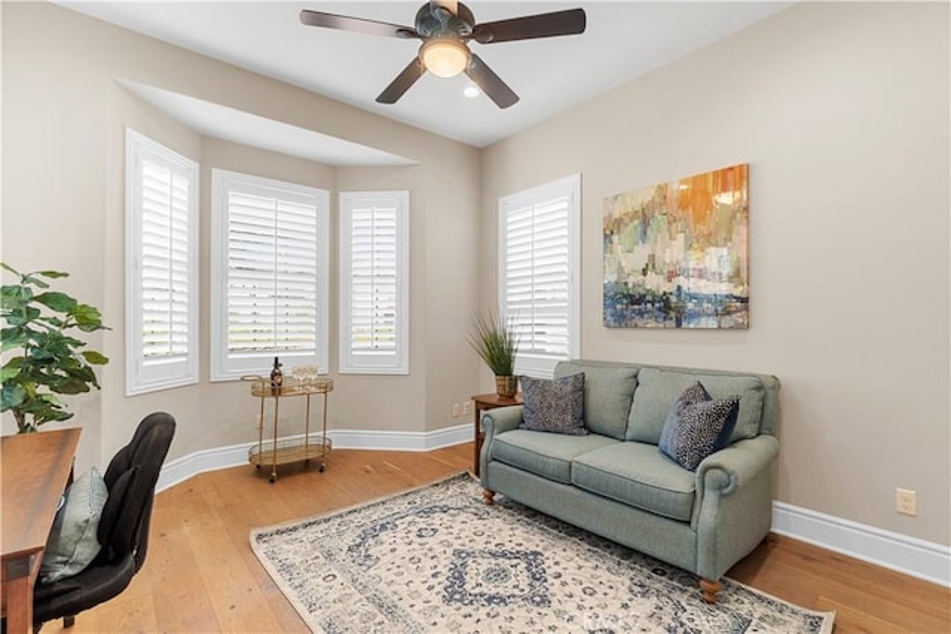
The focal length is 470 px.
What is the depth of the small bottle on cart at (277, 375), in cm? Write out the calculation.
Endpoints: (276, 356), (276, 395)
Physical span ≈ 31.3 cm
Span in pixels = 395 - 356 = 39 px
Distance from the camera = focal length · physical span / span in pixels = 470 · 31.3 / 39 = 377.2 cm
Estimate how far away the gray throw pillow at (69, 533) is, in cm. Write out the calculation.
Endpoints: (94, 467), (56, 581)
Physical span ≈ 35.7 cm
Span in pixels = √((94 - 56)² + (581 - 467)²) = 120 px
Distance from the camera = focal length · physical span / span in pixels = 470 · 35.7 / 120 = 139.8 cm
